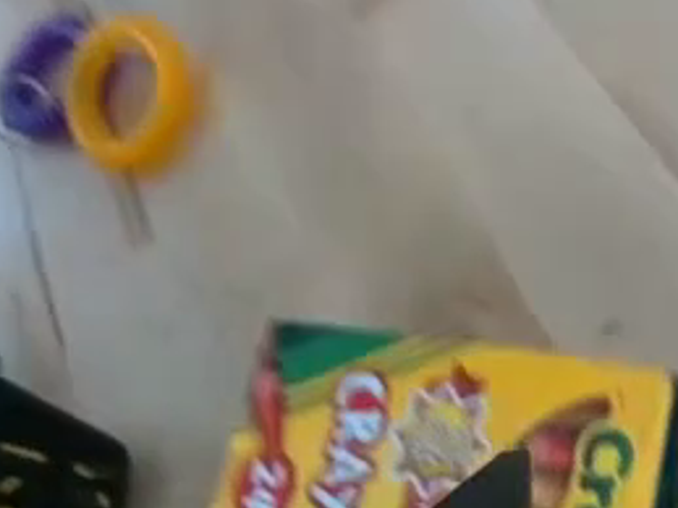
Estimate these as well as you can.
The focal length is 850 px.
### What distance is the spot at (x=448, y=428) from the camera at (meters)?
0.165 m

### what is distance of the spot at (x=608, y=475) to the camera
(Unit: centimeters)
14.1 cm

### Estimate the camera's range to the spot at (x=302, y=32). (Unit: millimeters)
277 mm

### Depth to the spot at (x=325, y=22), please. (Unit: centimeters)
27.3 cm

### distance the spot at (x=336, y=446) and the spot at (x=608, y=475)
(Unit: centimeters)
6.0 cm

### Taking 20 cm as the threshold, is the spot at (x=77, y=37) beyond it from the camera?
Yes

